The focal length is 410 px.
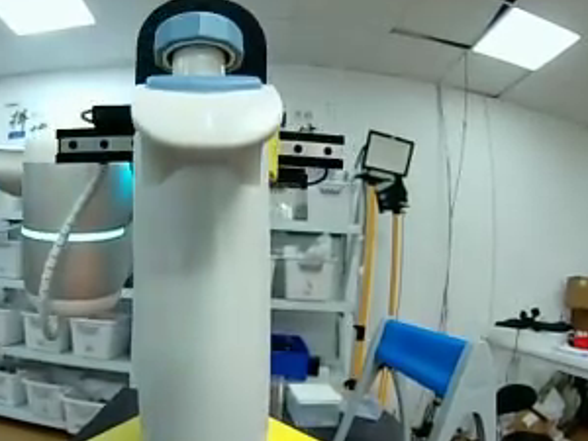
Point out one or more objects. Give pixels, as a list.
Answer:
- smooth white pipette (202, 302)

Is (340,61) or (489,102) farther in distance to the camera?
(489,102)

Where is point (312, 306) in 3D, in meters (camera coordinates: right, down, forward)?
(0.103, 0.445, 2.134)

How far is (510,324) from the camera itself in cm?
234.7

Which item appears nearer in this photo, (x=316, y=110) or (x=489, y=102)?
(x=316, y=110)

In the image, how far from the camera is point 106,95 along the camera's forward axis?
9.031ft

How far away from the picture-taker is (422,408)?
267.3cm

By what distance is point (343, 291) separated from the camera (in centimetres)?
261.5

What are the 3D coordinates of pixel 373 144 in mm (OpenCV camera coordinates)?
(407, -385, 2046)

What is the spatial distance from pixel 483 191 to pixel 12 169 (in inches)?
122.25

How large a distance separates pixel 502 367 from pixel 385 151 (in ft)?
6.43

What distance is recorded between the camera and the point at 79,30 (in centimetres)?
230.5

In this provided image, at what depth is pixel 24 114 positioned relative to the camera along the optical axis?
265.3 cm

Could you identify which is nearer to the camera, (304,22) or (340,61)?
(304,22)

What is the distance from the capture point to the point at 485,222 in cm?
297.6

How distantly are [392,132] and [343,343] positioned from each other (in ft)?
5.05

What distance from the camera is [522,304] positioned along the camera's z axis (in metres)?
2.94

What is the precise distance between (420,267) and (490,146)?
121.0cm
